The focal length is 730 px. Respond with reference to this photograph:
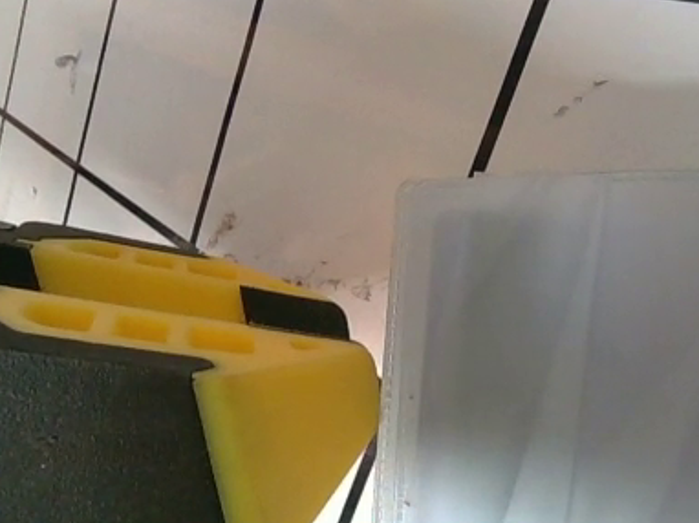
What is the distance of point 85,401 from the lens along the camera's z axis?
90 millimetres

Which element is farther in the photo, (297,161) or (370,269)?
(297,161)

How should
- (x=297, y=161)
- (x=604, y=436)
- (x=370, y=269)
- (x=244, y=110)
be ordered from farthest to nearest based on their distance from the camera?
1. (x=244, y=110)
2. (x=297, y=161)
3. (x=370, y=269)
4. (x=604, y=436)

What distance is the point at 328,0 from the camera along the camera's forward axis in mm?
205

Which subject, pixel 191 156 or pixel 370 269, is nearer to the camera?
pixel 370 269

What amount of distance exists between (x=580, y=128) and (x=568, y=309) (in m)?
0.037

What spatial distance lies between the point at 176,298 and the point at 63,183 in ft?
0.701

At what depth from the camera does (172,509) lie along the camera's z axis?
96mm

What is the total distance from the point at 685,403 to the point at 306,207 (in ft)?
0.380

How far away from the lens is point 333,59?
0.201 m

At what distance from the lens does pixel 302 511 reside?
4.23 inches

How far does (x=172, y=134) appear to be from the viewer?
0.257 meters

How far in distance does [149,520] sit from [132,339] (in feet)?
0.082

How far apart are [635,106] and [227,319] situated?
88mm

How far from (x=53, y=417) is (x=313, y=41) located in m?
0.146

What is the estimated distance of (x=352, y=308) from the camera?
18.9 centimetres

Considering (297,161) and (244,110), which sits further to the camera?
(244,110)

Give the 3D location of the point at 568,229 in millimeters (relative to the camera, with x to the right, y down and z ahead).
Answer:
(43, -6, 144)

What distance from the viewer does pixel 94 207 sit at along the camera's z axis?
0.298 meters

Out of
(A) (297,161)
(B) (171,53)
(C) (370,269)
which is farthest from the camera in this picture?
(B) (171,53)

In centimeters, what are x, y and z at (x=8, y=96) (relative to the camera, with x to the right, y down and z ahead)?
(-17.9, -8.7, 37.7)

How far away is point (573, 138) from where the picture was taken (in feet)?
0.488

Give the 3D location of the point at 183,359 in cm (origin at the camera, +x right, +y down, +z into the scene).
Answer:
(-2.3, 1.3, 9.7)
